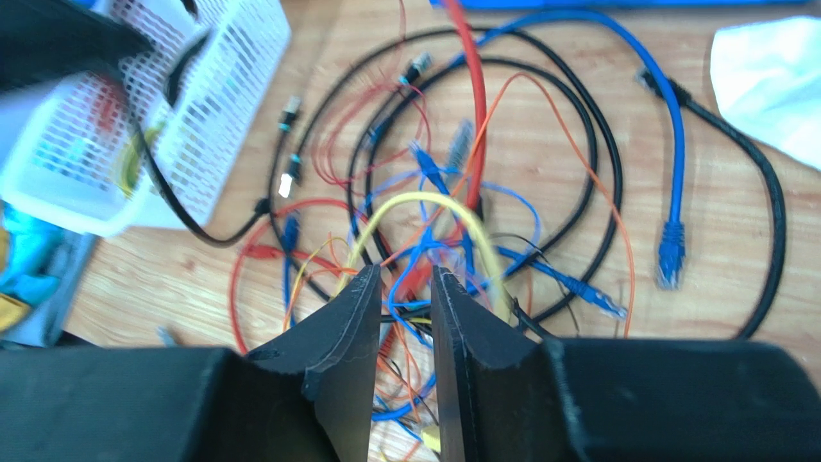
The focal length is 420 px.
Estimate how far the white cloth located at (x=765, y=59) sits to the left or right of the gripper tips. Right 247 millimeters.
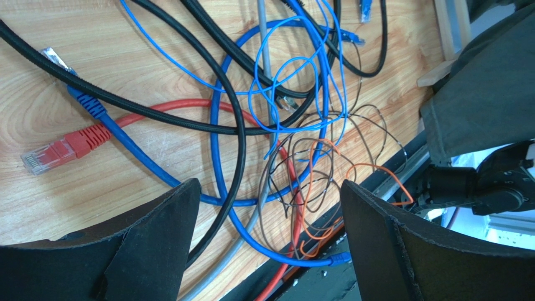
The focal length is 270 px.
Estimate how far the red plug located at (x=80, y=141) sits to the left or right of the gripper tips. Left 109 millimeters.
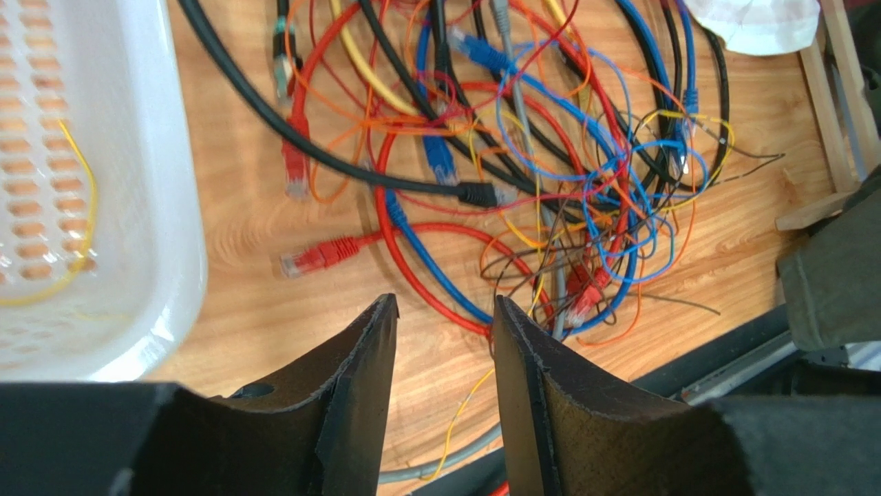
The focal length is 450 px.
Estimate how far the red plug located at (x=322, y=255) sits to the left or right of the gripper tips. Left 68 millimeters.
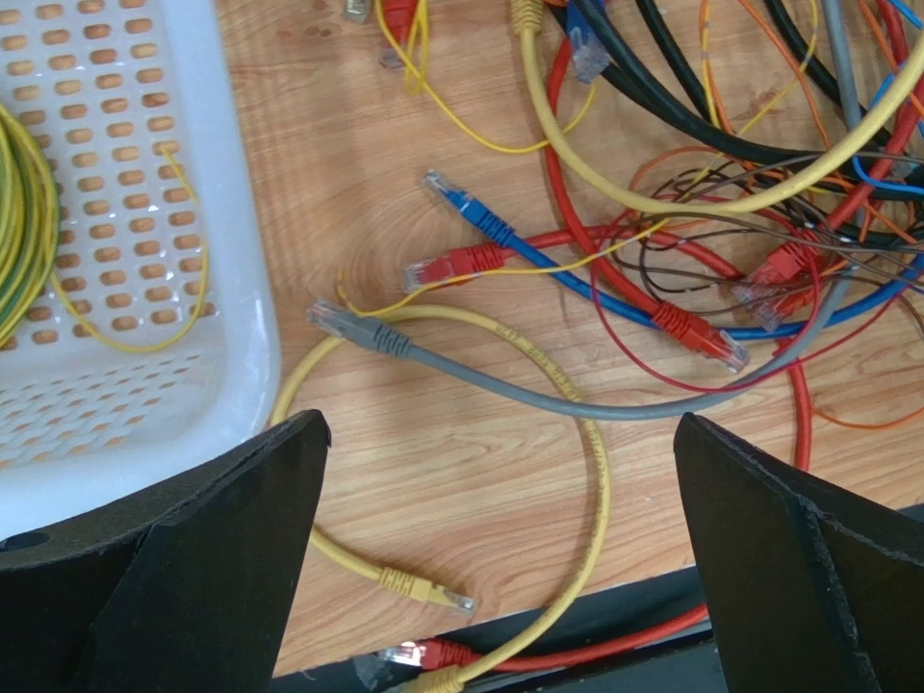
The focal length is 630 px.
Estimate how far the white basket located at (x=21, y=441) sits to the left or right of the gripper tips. Left 149 millimeters.
